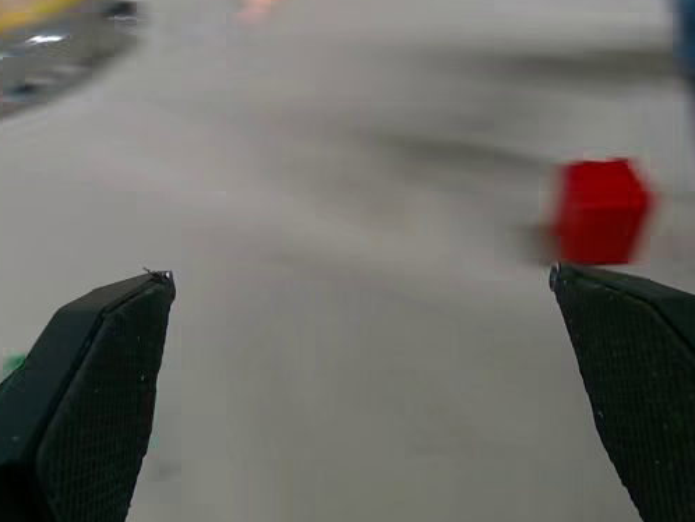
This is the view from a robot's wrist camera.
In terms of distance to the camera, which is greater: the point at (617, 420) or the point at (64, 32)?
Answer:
the point at (64, 32)
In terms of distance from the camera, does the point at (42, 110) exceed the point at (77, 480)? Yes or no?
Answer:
yes
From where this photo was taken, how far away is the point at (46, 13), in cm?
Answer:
43.7 cm
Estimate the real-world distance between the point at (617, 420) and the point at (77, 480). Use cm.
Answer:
7.5 cm
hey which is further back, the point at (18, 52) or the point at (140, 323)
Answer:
the point at (18, 52)
